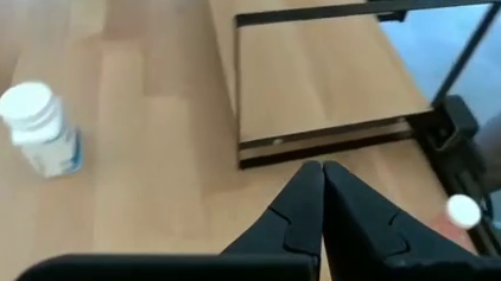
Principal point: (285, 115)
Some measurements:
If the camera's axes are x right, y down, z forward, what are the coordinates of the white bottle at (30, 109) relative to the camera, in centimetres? (-20.3, -0.5, 30.2)
